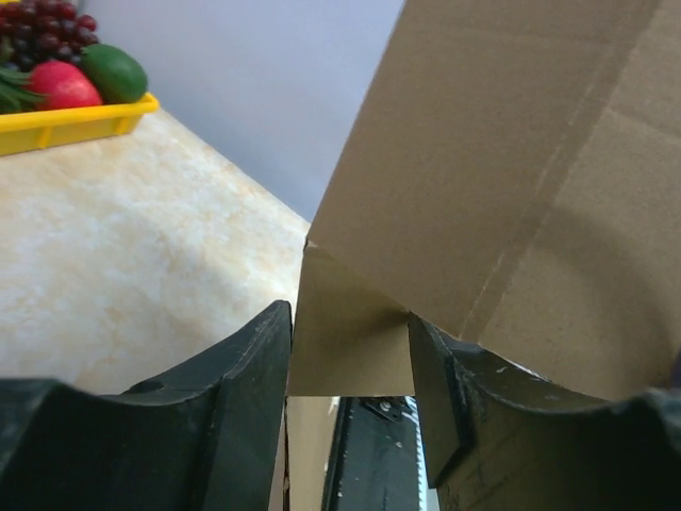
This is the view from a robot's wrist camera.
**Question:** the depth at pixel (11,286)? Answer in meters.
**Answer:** roughly 0.364 meters

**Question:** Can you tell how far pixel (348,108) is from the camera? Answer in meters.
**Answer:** roughly 0.762 meters

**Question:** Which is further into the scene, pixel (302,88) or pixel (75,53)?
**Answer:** pixel (302,88)

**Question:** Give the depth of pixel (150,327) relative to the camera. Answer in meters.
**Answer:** roughly 0.428 meters

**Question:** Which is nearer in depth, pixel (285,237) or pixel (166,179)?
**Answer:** pixel (166,179)

